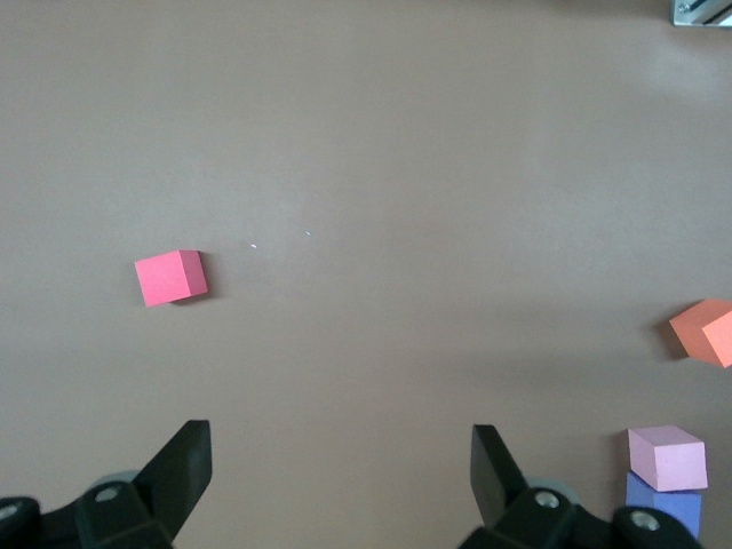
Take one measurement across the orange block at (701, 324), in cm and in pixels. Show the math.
Actual span ≈ 7.7 cm
Opposite edges: (701, 302), (701, 359)
Apparent span = 359 - 302 = 57 px
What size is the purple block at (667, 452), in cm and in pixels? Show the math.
Actual span ≈ 8.6 cm
Opposite edges: (665, 426), (670, 489)
Apparent span = sqrt((670 - 665)^2 + (489 - 426)^2) = 63 px
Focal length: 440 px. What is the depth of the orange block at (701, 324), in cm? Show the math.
Distance = focal length * actual span / apparent span = 440 * 7.7 / 57 = 59.4 cm
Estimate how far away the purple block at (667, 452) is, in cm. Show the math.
Distance = focal length * actual span / apparent span = 440 * 8.6 / 63 = 60.1 cm
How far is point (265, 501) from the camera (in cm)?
62.7
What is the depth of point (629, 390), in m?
0.61
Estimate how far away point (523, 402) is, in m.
0.61
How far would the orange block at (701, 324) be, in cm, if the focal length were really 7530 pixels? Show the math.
Distance = focal length * actual span / apparent span = 7530 * 7.7 / 57 = 1017.2 cm
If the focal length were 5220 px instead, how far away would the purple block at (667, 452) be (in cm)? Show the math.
Distance = focal length * actual span / apparent span = 5220 * 8.6 / 63 = 712.6 cm
